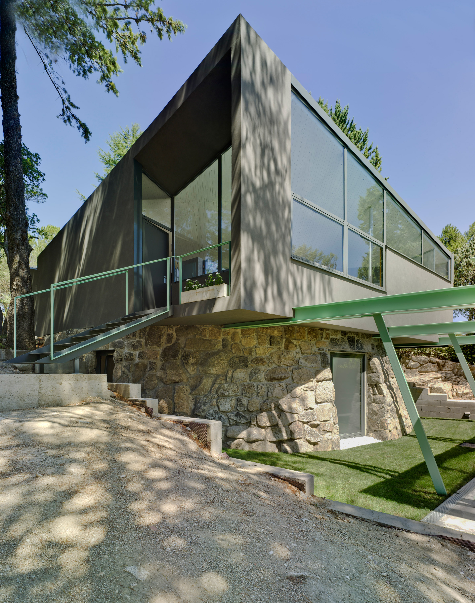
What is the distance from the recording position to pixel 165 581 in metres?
1.79

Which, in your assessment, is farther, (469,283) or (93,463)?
(469,283)

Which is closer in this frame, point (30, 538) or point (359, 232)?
point (30, 538)

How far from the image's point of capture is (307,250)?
6.38 metres

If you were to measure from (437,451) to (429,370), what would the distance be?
9.43 m

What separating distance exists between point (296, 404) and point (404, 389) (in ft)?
8.10

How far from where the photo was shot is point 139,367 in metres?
7.74

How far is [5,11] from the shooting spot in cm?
878

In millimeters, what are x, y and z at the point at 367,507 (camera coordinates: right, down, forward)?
(1512, 2398, 3930)

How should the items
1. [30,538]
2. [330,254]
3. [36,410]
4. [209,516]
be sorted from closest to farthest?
[30,538] < [209,516] < [36,410] < [330,254]

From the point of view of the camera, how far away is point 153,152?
24.5 ft

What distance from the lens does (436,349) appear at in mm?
16953

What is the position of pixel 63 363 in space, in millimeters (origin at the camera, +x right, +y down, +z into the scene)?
(-3841, 1365, 7457)

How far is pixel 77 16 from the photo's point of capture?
30.7ft

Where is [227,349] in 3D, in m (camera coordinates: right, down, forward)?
(-0.21, 0.97, 6.86)

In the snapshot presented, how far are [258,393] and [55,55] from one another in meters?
11.4

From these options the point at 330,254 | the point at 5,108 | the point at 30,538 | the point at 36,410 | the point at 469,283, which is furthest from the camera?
the point at 469,283

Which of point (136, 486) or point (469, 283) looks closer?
point (136, 486)

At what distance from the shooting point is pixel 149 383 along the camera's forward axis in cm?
754

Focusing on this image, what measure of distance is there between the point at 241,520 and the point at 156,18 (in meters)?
12.0

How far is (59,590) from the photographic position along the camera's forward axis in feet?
5.25

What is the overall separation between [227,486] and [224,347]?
149 inches

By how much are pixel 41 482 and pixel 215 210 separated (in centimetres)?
561
